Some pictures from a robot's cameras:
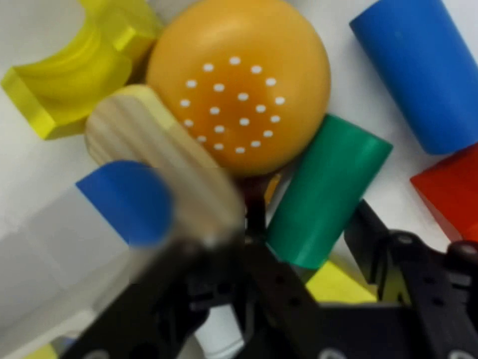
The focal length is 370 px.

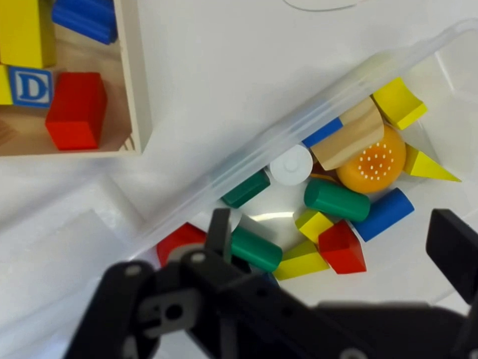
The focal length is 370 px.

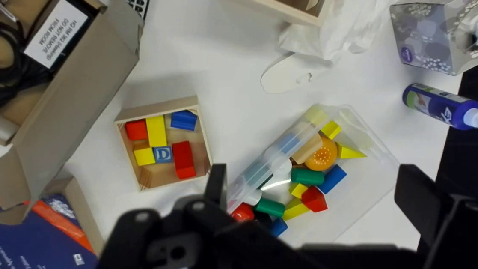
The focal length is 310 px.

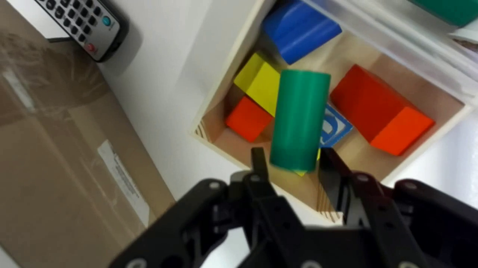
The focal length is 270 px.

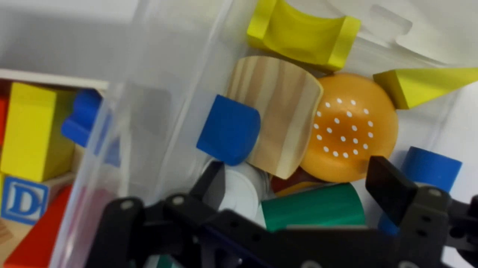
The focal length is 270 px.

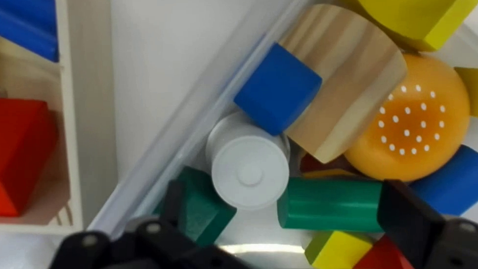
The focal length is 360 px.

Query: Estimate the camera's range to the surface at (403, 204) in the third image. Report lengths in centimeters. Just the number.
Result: 14.8
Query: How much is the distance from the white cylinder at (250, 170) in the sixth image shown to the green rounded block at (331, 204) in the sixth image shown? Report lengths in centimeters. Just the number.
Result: 5.5
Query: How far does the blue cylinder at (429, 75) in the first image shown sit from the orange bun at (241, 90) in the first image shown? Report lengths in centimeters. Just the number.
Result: 6.6
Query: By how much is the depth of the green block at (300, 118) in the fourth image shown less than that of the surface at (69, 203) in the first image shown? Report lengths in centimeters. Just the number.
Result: 3.3
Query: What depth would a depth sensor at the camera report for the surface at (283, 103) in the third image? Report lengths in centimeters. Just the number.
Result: 58.7
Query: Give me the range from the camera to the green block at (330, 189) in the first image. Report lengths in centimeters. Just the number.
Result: 14.6
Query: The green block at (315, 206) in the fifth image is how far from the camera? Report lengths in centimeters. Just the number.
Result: 16.6
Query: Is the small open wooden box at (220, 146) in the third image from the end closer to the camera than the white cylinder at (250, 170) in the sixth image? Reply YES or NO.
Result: NO
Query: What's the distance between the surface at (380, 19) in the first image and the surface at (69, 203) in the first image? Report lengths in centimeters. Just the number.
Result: 16.9
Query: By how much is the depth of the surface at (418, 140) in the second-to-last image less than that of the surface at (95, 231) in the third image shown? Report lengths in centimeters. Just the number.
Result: 40.3
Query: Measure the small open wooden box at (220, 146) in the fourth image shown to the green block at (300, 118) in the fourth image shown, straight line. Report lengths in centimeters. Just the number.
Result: 7.2
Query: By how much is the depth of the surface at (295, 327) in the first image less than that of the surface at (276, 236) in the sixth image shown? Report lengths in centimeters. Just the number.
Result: 16.2
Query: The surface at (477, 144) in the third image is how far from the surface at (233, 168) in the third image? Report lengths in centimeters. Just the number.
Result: 166.7
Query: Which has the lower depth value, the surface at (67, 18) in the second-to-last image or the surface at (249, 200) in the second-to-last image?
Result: surface at (249, 200) in the second-to-last image
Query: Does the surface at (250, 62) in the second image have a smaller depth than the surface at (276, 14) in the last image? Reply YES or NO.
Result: NO
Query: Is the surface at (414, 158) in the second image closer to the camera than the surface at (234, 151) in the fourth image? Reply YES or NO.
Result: NO
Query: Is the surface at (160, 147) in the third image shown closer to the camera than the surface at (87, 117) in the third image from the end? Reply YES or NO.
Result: NO
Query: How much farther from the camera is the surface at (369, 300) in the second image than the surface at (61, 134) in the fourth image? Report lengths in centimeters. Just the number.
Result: 24.9
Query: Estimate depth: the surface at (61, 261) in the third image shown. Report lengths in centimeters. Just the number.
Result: 55.9
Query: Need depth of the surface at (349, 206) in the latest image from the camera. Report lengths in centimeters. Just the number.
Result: 19.9
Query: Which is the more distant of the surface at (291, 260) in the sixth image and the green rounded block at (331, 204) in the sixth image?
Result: surface at (291, 260) in the sixth image
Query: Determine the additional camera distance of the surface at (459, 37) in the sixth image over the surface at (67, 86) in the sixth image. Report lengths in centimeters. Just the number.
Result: 6.8
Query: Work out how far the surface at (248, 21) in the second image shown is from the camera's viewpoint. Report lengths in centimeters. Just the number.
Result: 31.4
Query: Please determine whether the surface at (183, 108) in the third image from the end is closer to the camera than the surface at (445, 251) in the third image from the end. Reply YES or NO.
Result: NO
